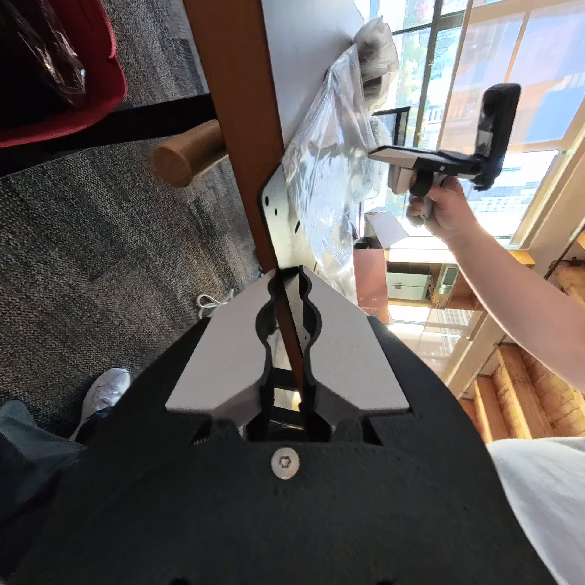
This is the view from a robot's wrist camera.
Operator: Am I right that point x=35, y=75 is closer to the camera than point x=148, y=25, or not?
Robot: yes
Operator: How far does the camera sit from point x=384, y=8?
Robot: 2.45 m
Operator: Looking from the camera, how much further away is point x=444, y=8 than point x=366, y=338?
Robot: 2.26 m
